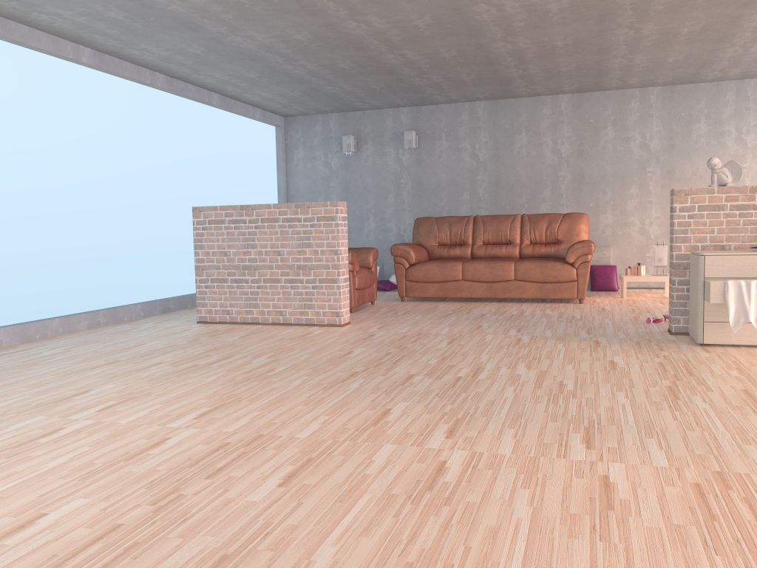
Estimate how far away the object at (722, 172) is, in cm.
466.0
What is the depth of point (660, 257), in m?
7.226
